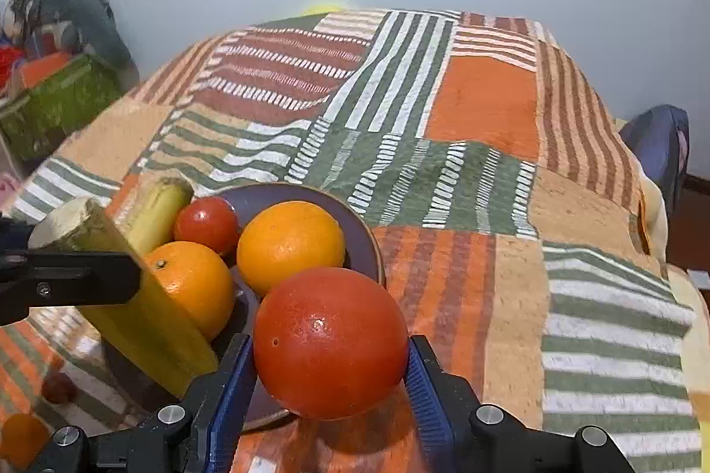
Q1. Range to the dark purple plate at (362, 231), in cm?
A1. About 23.3 cm from the camera.

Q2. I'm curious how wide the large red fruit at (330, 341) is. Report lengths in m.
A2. 0.046 m or so.

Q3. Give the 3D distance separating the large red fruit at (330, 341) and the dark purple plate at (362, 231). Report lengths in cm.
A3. About 14.4 cm.

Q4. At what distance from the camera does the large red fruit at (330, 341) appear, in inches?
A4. It's 3.8 in away.

